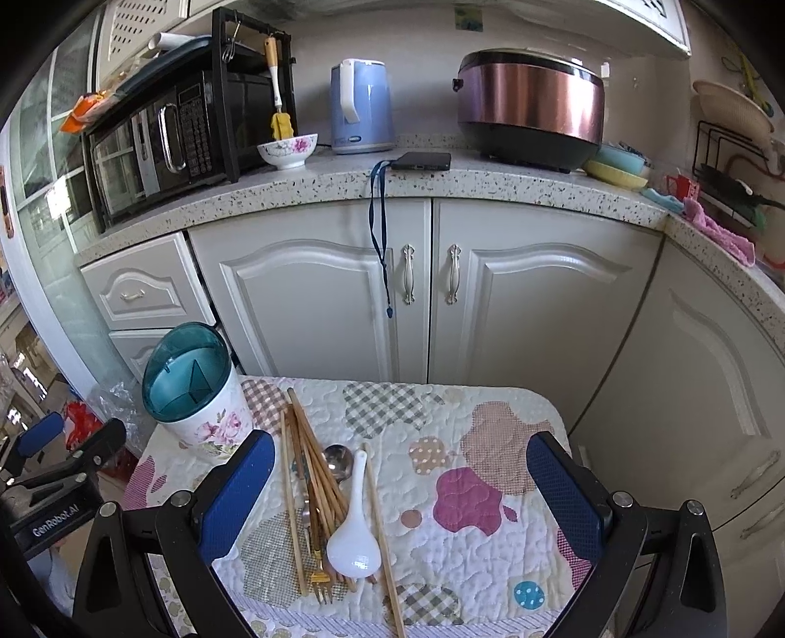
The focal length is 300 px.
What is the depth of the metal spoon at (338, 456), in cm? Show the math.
Real size ≈ 4.2 cm
Edges: (332, 444), (349, 478)
Size in the image = √((349 - 332)² + (478 - 444)²) = 38 px
Depth = focal length × real size / size in the image = 300 × 4.2 / 38 = 33.2 cm
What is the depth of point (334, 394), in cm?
40.5
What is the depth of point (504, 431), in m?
0.348
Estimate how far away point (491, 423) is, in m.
0.359
